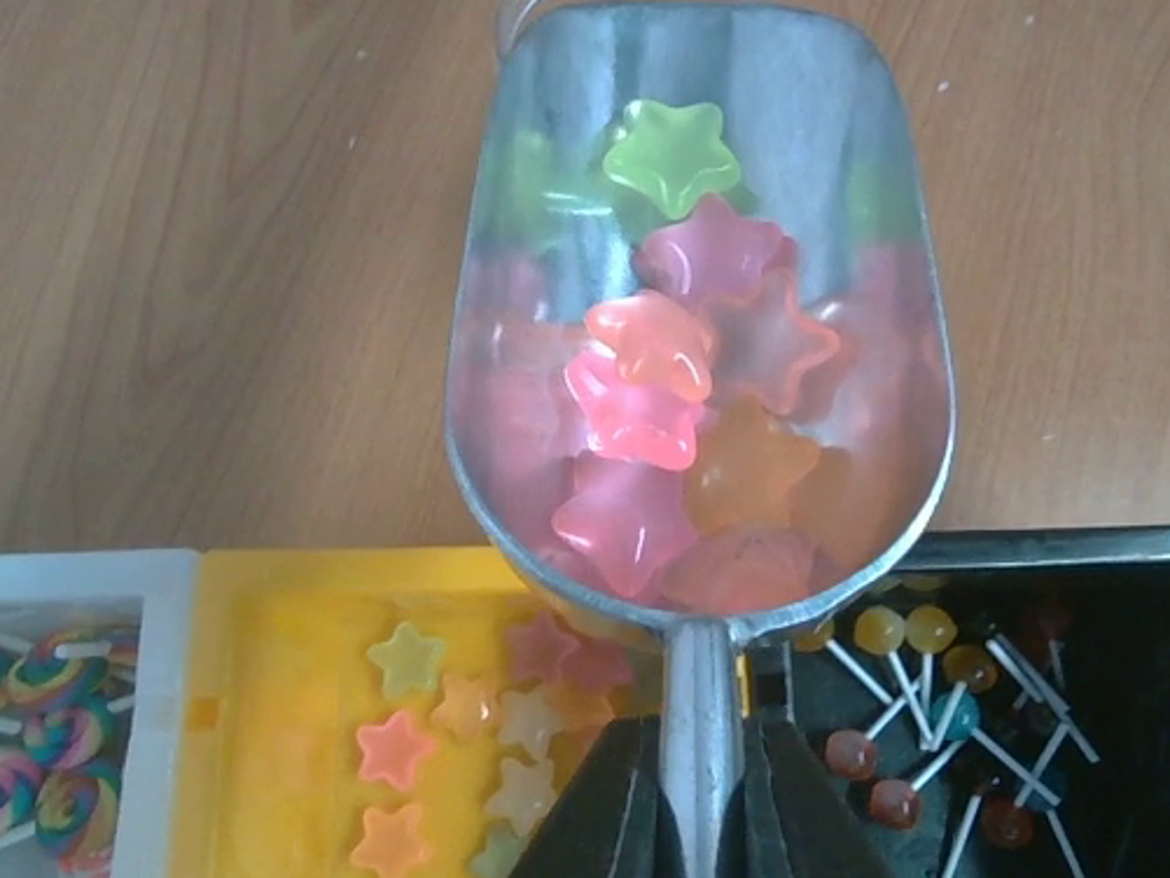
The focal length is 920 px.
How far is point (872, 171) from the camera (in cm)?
13.2
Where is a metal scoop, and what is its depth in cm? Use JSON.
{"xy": [802, 85], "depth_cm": 14.2}
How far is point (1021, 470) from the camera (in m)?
0.302
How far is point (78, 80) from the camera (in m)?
0.311
